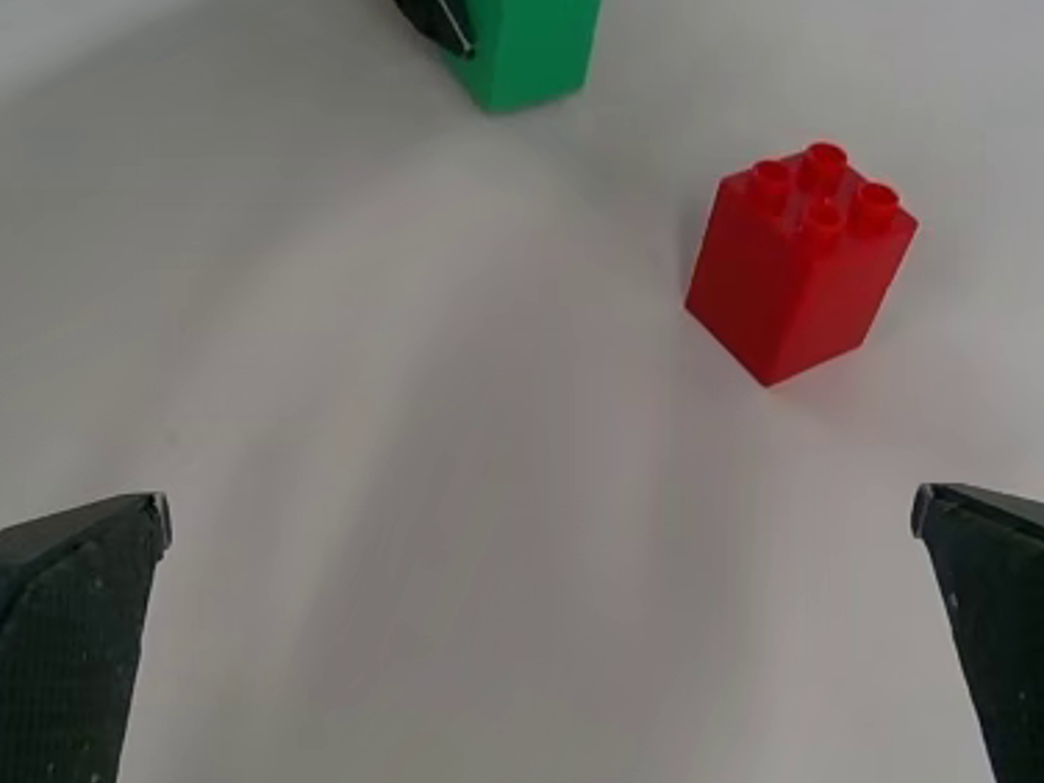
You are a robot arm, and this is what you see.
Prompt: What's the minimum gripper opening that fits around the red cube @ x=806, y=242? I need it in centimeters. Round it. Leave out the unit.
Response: 4

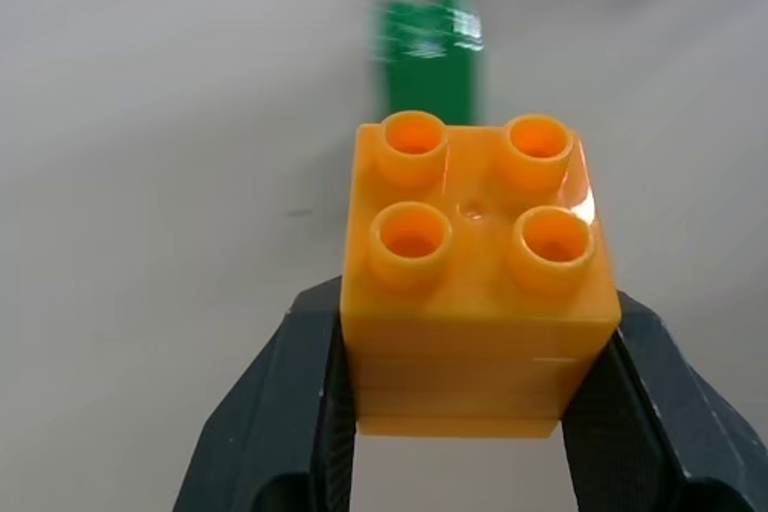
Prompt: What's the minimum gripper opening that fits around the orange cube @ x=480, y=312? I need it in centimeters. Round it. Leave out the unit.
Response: 3

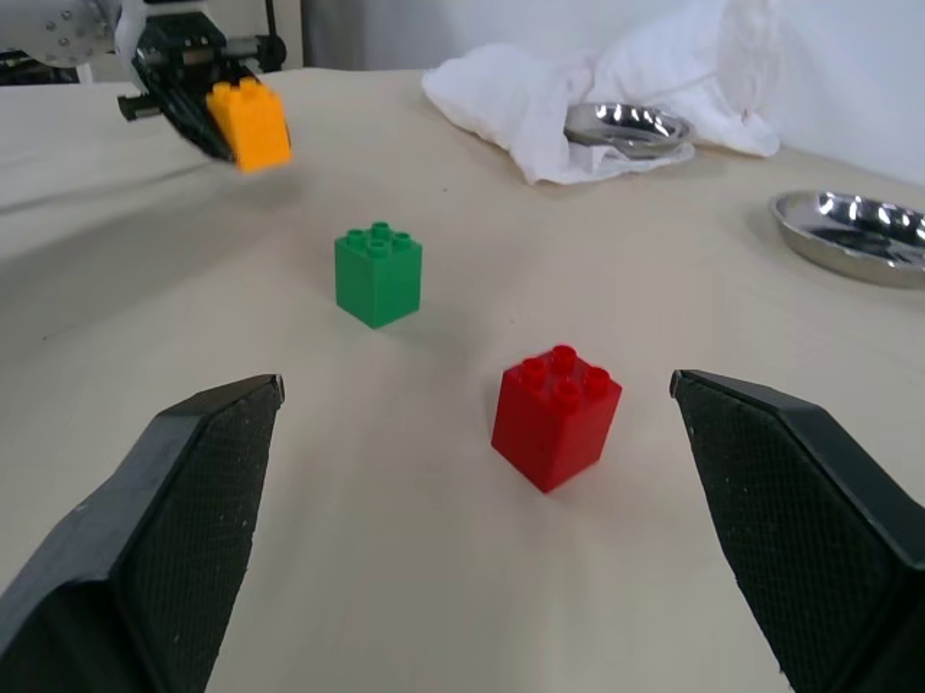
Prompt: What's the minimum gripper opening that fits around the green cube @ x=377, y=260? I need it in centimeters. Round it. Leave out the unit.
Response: 4

